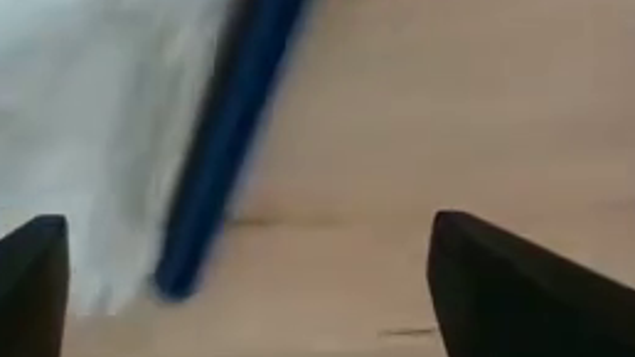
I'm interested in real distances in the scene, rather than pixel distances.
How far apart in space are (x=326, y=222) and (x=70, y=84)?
0.063 metres

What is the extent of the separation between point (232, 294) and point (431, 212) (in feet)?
0.156

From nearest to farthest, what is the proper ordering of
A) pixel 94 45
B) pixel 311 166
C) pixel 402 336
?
pixel 94 45, pixel 311 166, pixel 402 336

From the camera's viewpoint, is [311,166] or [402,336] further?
[402,336]

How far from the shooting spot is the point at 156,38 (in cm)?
14.7

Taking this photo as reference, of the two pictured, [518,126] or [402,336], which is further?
[402,336]

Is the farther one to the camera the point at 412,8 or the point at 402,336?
the point at 402,336

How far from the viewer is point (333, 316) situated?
0.192 m

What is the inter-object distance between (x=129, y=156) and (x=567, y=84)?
8.9 centimetres

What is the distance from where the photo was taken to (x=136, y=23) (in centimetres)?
14.4

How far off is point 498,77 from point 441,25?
17mm

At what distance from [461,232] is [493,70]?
2.74 inches

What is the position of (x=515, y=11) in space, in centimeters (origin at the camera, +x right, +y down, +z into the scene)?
(3.7, -3.2, 15.8)

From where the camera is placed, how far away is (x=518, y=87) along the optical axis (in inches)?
6.58

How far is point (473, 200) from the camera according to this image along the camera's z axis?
0.592ft

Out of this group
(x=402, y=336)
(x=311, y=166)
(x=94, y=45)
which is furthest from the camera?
(x=402, y=336)

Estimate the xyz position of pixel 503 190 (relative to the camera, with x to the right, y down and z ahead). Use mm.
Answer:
(39, 2, 181)

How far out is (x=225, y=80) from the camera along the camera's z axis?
0.507 ft

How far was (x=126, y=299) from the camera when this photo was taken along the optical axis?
0.179 metres

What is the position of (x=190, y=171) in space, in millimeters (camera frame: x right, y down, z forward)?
(-26, -2, 163)

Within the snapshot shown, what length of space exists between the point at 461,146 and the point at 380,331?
5.1cm

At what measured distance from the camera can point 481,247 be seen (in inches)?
3.80

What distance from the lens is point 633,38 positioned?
0.166 metres
